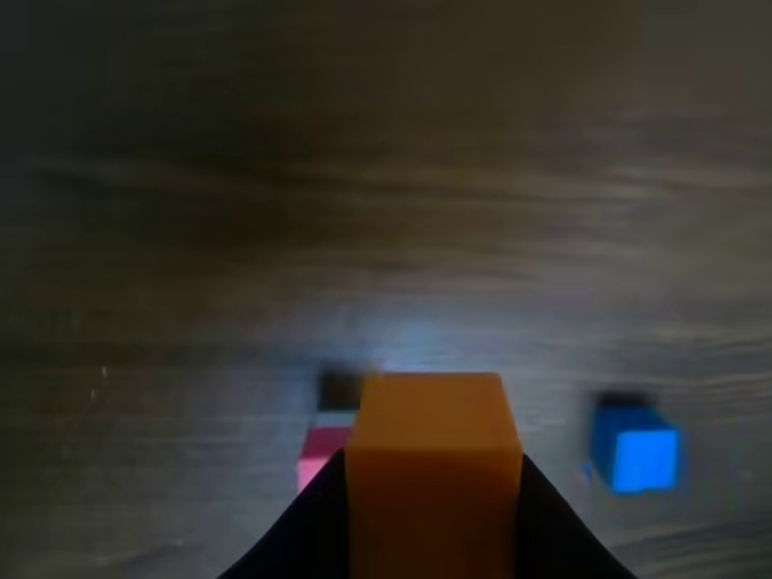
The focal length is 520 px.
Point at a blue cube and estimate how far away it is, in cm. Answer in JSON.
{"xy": [636, 443], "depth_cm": 20.8}
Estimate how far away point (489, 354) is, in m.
0.223
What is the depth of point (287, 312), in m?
0.213
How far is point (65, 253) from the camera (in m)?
0.200
